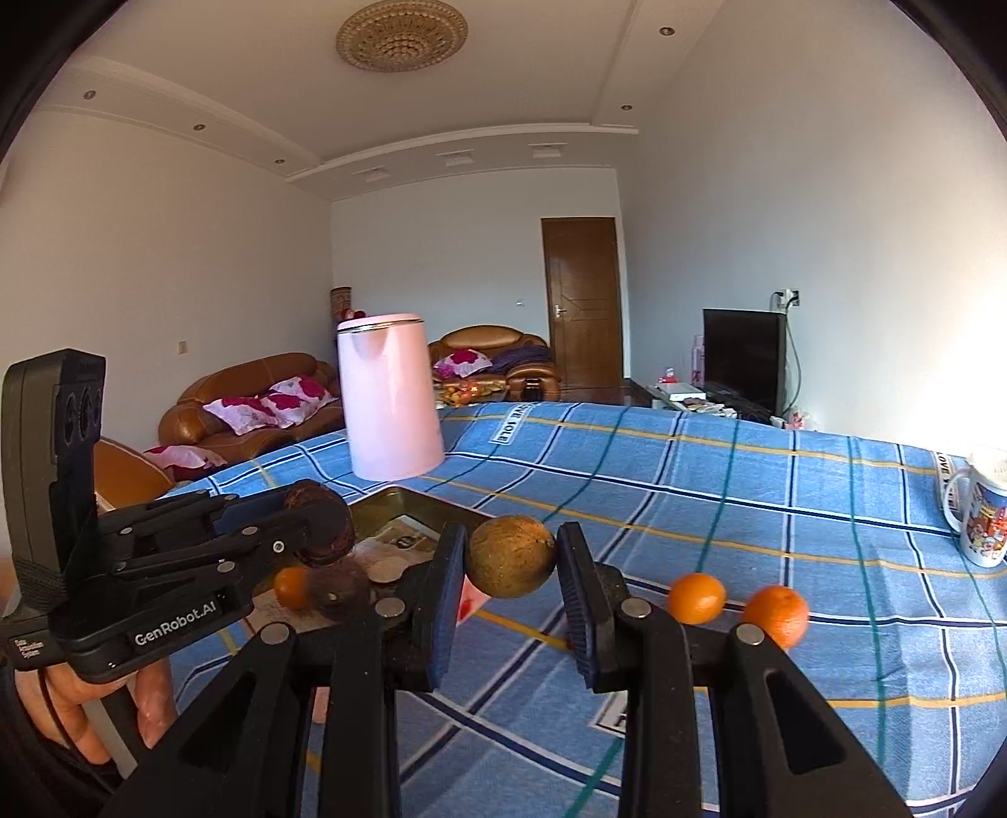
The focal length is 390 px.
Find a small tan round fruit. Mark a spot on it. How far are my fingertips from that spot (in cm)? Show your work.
Where the fingertips would meet: at (511, 540), depth ≈ 12.9 cm
Small tan round fruit: at (511, 552), depth ≈ 10.9 cm
Ahead = object depth - fingertip depth = 10.9 - 12.9 = -2.0 cm
Right of the fingertips ≈ 0.0 cm
Down from the fingertips ≈ -0.2 cm
Total distance = √(ahead² + right² + down²) = √((-2.0)² + 0.0² + (-0.2)²) = 2.0 cm
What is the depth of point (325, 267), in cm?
399.9
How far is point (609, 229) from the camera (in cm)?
402.3
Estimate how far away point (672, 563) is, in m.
0.285
